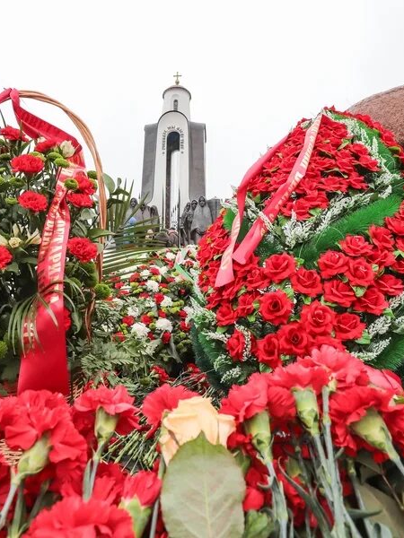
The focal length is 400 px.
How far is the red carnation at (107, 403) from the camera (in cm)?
57.0
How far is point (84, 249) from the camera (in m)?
1.185
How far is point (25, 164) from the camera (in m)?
1.218
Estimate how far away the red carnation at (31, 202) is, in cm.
116.9
